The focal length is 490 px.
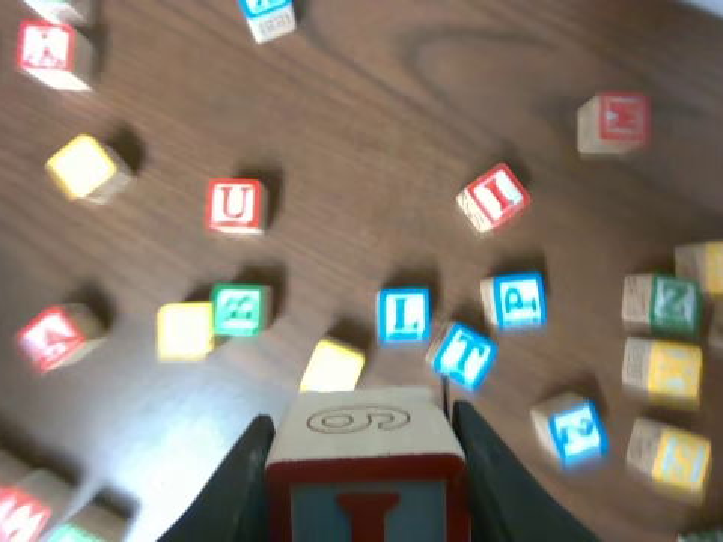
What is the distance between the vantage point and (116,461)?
320mm

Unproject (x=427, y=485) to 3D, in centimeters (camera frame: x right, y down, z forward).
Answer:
(0.9, 3.1, 7.1)

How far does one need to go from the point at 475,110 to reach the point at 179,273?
0.23 metres

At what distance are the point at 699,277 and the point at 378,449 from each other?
309 millimetres

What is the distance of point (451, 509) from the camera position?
0.07m

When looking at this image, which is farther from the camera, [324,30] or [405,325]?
[324,30]

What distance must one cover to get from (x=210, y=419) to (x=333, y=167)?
0.610 ft

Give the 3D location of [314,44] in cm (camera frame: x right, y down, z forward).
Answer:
(-3.2, -15.3, 32.7)

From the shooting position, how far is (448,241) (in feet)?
1.07

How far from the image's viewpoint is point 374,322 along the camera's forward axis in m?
0.32

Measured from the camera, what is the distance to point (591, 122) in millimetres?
310

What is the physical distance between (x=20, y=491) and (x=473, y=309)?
0.30 metres

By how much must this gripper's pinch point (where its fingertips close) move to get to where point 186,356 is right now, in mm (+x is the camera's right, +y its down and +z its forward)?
(-103, 17, 196)

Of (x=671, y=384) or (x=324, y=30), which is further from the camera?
(x=324, y=30)

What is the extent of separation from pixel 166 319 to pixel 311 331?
9.1 centimetres

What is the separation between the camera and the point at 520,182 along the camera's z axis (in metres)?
0.33

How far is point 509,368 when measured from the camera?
325 mm

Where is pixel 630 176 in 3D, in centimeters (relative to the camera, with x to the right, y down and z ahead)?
(18.0, -6.3, 33.0)

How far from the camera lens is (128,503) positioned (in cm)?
31.9

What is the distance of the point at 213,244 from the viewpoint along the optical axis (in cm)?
32.3

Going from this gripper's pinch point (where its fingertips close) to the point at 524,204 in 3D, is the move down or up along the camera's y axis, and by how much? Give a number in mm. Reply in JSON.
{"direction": "up", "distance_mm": 75}

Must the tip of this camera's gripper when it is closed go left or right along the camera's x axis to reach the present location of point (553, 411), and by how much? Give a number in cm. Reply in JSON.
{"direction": "right", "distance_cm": 11.9}

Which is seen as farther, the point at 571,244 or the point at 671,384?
the point at 571,244

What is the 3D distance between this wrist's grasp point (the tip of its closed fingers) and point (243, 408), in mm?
245

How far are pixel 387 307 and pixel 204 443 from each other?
0.15m
